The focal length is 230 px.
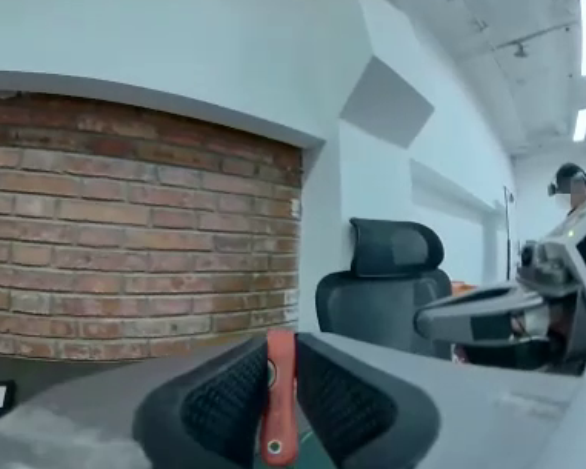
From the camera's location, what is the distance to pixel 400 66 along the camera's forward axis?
1.989 ft

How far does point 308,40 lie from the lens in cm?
66.6

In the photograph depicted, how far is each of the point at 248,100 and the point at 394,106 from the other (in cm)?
48.9

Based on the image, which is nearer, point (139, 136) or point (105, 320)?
point (105, 320)

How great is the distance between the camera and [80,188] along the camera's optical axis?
425mm

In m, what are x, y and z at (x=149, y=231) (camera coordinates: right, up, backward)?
(-0.363, 0.003, -0.527)

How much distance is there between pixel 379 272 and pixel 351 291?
93 millimetres

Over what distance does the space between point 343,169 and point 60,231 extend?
30.24 inches

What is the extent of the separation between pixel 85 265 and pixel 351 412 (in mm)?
630

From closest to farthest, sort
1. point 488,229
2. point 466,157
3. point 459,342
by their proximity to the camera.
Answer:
point 459,342 < point 466,157 < point 488,229

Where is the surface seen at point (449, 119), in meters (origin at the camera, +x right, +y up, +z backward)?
(1.079, 0.755, -1.315)

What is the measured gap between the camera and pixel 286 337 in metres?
0.110

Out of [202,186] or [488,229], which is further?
[488,229]

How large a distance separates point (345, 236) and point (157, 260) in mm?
510

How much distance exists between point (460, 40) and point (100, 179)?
2888 millimetres

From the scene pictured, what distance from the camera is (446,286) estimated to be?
704mm

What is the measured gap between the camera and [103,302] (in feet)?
1.499

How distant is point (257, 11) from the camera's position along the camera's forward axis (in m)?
0.552

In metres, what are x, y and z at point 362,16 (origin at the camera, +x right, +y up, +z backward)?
(0.230, 0.664, -0.530)

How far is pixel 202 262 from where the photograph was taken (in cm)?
60.5

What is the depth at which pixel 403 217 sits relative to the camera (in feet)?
2.672

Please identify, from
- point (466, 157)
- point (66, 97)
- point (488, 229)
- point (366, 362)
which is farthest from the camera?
point (488, 229)

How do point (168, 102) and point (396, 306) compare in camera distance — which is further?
point (396, 306)
